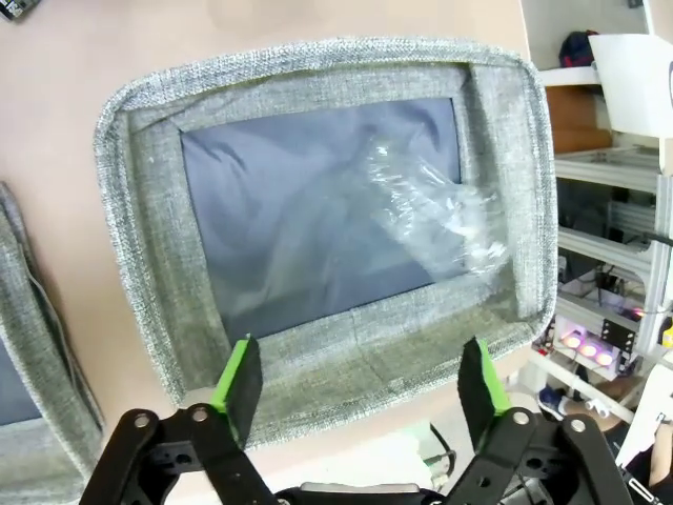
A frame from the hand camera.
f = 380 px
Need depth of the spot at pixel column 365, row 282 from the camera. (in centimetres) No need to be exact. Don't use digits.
thirty centimetres

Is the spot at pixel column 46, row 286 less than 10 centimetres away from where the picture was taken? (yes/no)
no

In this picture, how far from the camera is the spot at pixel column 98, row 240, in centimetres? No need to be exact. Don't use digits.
twenty-two centimetres

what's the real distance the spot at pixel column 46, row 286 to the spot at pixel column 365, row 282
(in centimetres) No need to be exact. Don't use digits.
twenty-four centimetres

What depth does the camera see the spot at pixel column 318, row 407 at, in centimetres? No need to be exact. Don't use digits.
twenty-four centimetres

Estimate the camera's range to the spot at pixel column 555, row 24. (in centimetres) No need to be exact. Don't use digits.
one hundred thirty-eight centimetres

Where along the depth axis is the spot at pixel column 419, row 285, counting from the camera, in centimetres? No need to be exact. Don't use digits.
thirty-two centimetres

